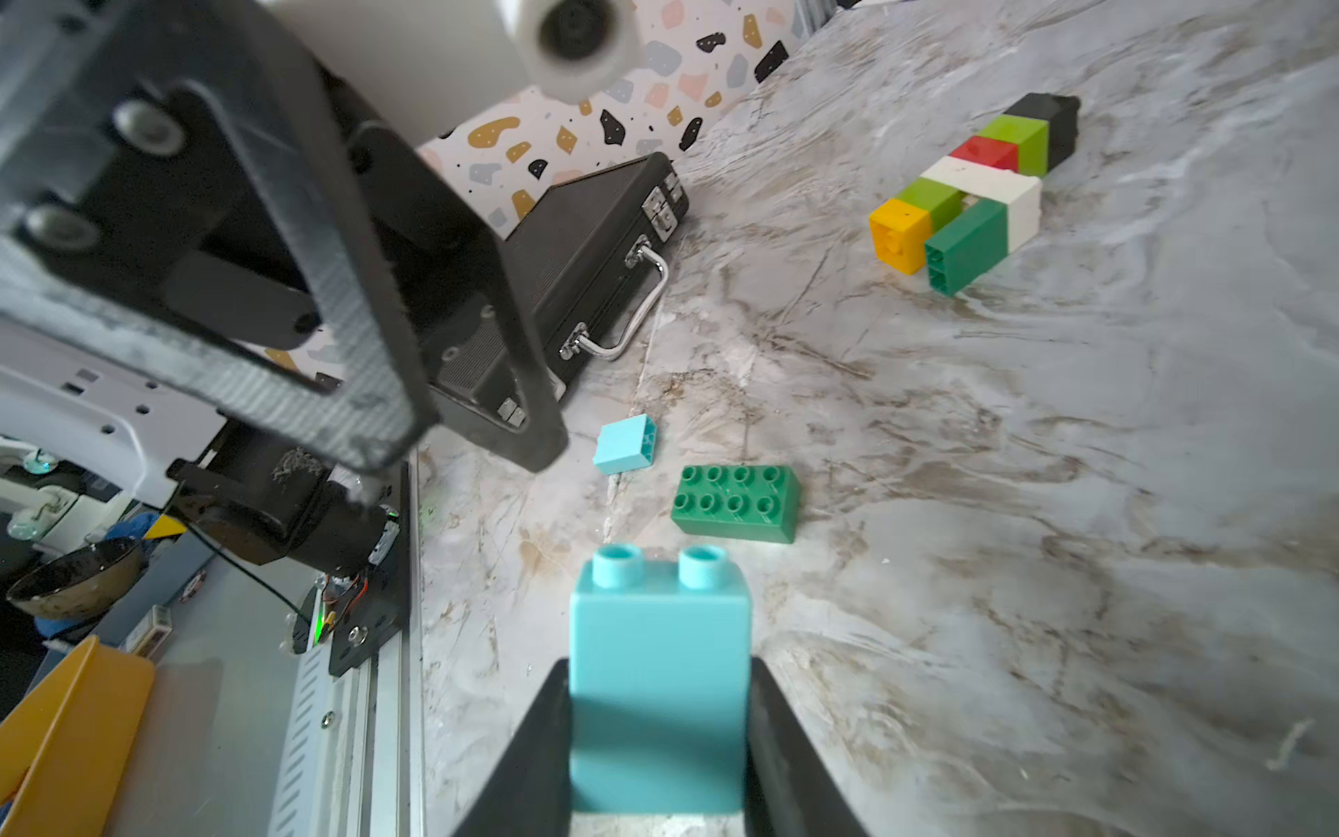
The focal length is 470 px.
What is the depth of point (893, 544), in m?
0.211
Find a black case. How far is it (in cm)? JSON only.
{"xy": [574, 283], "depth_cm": 39.3}
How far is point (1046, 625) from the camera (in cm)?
16.9
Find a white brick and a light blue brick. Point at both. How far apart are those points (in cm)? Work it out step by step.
White brick: pixel (997, 184), depth ≈ 25.8 cm
Light blue brick: pixel (662, 617), depth ≈ 7.9 cm
Difference across the image ≈ 23.8 cm
Depth difference = 25.8 - 7.9 = 17.9 cm
Straight-line distance = sqrt(difference across the image^2 + depth difference^2) = sqrt(23.8^2 + 17.9^2) = 29.8 cm
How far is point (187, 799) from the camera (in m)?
0.364
